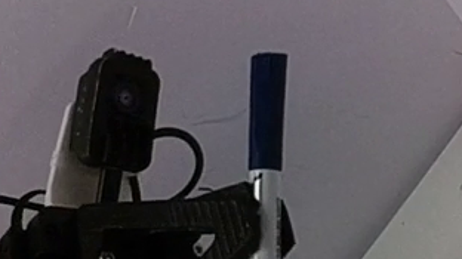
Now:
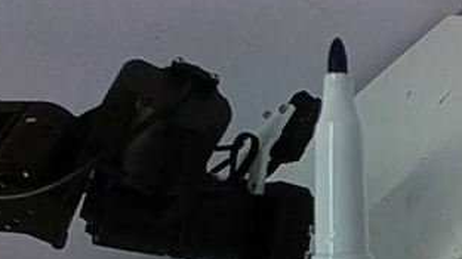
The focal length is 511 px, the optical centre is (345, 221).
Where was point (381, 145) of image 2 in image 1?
[443, 247]
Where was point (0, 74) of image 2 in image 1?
hidden
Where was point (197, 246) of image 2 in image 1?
moved
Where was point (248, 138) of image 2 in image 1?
moved
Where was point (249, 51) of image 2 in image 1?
[298, 172]
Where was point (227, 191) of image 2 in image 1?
moved
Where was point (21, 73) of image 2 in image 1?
hidden
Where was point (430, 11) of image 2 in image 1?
out of view
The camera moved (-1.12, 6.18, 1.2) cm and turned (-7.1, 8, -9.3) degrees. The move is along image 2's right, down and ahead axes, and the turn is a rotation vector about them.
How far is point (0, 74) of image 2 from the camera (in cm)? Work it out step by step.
In image 1: hidden, so can't triangulate
Depth by eye ≈ 48.5 cm
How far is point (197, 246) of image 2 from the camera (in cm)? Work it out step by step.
In image 1: it moved, so can't triangulate
Depth by eye ≈ 31.7 cm
